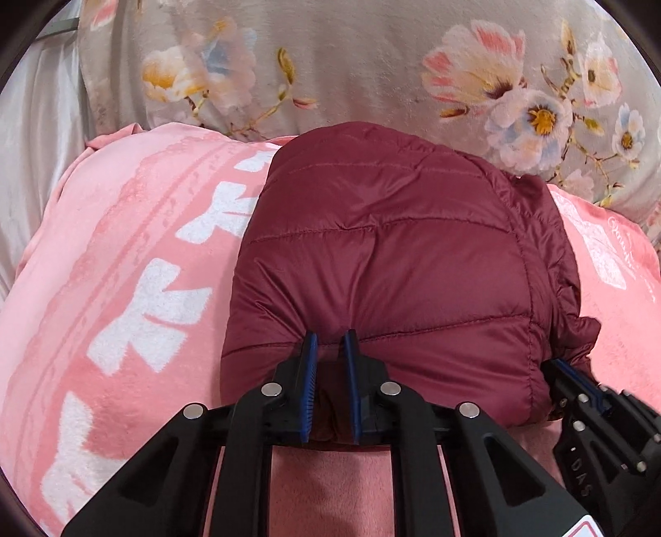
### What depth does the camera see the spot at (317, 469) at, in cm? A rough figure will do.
10 cm

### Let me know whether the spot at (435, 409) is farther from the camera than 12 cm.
no

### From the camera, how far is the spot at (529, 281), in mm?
109 mm

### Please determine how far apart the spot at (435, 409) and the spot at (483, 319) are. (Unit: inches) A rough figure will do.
2 in

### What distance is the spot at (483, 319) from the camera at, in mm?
99 mm

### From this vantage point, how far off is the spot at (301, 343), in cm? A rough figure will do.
10 cm

